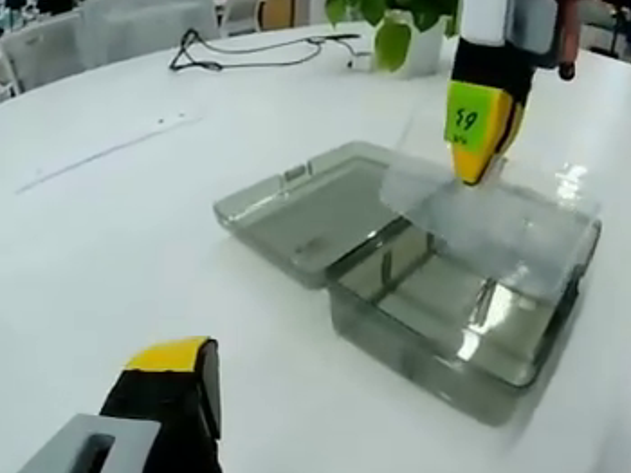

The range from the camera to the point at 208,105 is fifty-four centimetres.
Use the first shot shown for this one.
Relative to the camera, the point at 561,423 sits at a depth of fifteen centimetres.
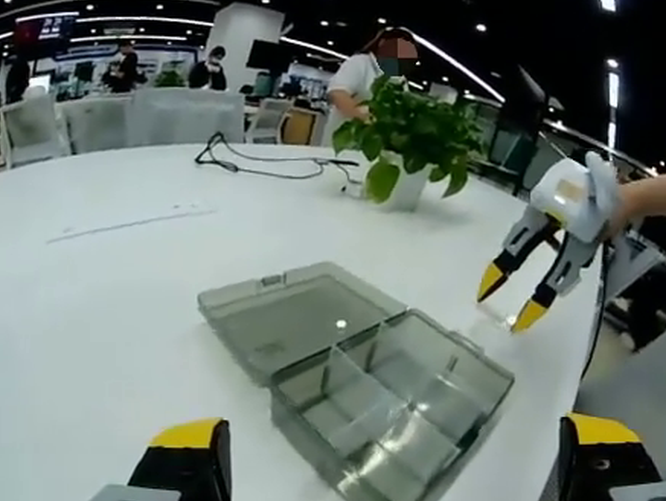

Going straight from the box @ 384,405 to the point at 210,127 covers one hundred fourteen centimetres.
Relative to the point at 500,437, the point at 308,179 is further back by sixty centimetres.
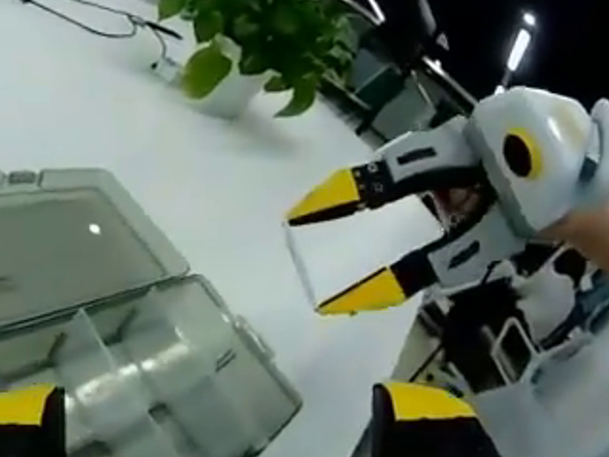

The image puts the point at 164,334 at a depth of twenty-six centimetres.
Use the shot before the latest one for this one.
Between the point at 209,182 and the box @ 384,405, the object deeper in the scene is the point at 209,182.
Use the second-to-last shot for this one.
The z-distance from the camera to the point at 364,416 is twenty-two centimetres.
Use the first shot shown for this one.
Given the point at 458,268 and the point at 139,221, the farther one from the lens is the point at 139,221.
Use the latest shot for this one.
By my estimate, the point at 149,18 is ninety-three centimetres from the camera.
